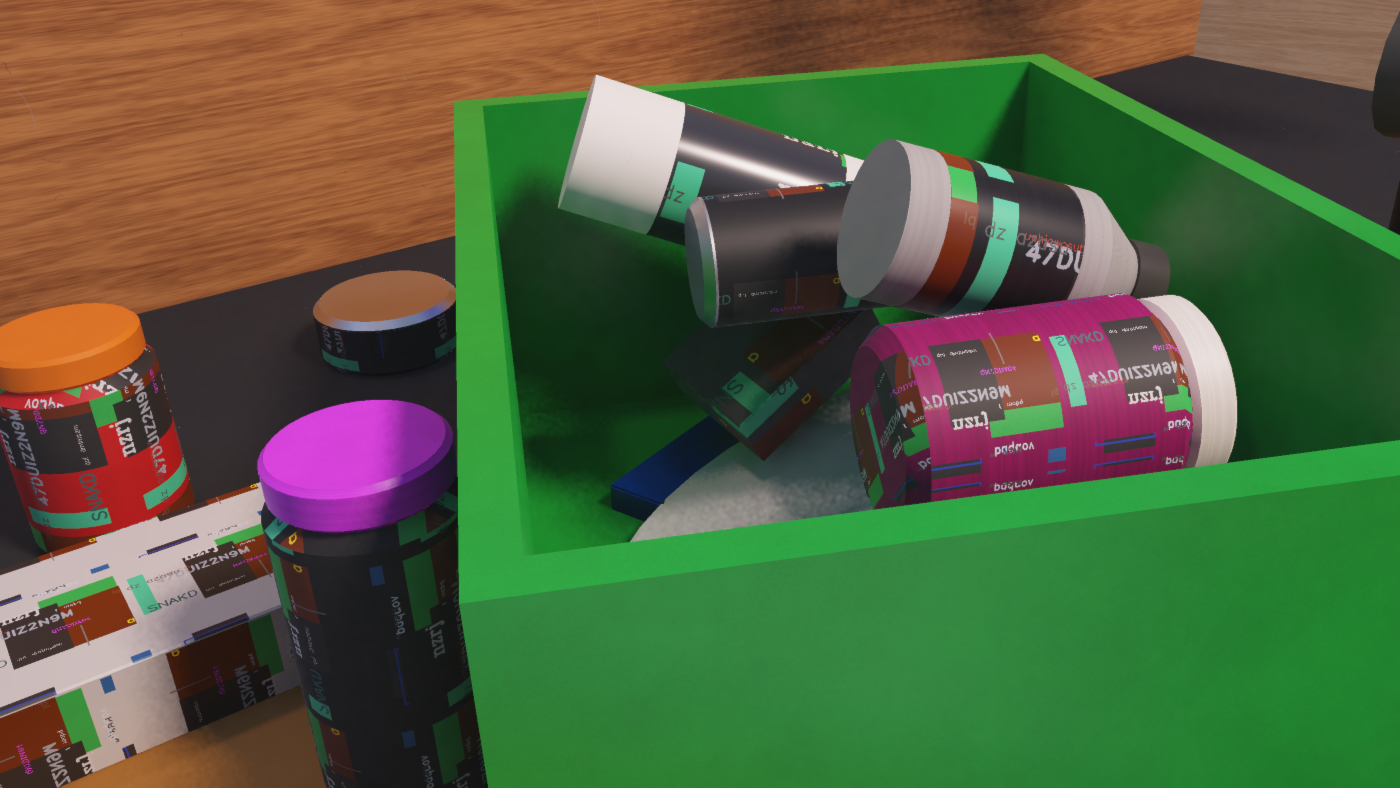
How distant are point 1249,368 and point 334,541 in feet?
1.097

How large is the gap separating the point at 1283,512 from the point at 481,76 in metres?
0.728

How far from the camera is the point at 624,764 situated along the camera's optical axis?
27.0cm

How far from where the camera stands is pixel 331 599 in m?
0.366

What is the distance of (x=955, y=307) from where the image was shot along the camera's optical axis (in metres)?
0.427

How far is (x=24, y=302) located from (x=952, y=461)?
0.647m

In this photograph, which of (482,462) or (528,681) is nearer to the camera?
(528,681)

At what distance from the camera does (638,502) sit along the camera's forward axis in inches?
22.15

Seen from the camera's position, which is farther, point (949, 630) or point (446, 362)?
point (446, 362)

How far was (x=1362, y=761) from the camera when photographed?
0.314 meters

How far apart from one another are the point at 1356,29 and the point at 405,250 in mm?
3163

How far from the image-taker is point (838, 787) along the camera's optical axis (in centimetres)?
28.5

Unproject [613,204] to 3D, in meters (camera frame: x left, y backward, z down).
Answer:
(0.037, -0.526, -0.081)

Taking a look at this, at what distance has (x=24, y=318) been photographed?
1.822 ft

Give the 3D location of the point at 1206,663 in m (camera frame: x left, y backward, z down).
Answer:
(-0.118, -0.288, 0.063)

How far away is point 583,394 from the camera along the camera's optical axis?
0.662 m

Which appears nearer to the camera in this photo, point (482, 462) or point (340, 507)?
point (482, 462)

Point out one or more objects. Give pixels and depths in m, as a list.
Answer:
- bottle [981, 237]: 0.411 m
- can [387, 323]: 0.705 m
